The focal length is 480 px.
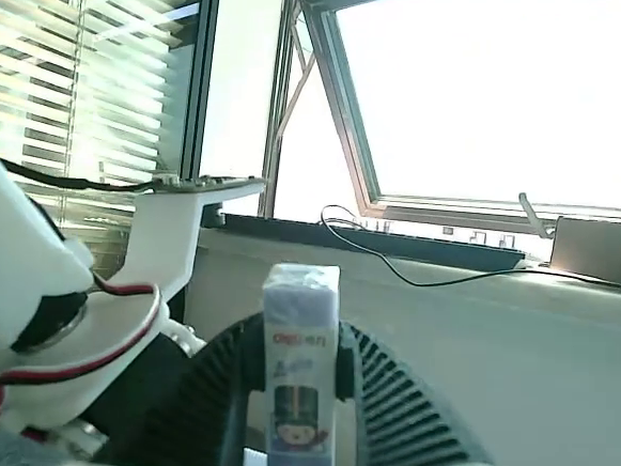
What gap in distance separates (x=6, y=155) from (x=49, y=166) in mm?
49

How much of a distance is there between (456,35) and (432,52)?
5.2 cm

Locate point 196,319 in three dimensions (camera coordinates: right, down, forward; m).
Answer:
(-0.177, 0.134, 0.752)

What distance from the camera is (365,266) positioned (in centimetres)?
50.7

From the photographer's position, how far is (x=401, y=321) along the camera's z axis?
1.690 ft

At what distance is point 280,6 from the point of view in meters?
0.859

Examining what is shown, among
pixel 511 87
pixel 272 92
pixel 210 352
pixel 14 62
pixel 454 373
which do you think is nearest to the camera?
pixel 210 352

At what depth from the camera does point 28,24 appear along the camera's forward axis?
596 millimetres

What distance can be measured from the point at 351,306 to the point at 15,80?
487 mm

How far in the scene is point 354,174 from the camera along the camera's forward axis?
40.84 inches

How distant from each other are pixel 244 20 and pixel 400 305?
21.80 inches

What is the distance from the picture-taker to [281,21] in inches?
33.99

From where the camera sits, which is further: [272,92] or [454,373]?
[272,92]

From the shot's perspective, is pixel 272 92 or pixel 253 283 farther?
pixel 272 92

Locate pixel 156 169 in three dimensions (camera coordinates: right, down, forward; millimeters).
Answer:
(-239, -99, 759)

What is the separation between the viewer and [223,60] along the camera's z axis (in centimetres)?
78.2

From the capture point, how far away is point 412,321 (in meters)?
0.506

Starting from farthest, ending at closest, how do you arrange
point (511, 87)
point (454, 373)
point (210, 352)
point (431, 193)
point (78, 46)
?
point (431, 193) > point (511, 87) > point (78, 46) > point (454, 373) > point (210, 352)

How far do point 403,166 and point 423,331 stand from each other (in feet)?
1.853

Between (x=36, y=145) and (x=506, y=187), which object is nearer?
(x=36, y=145)

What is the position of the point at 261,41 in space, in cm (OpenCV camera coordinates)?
(-8.4, -32.8, 83.4)

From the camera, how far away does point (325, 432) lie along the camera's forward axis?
116mm

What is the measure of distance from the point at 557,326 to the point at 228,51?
24.83 inches
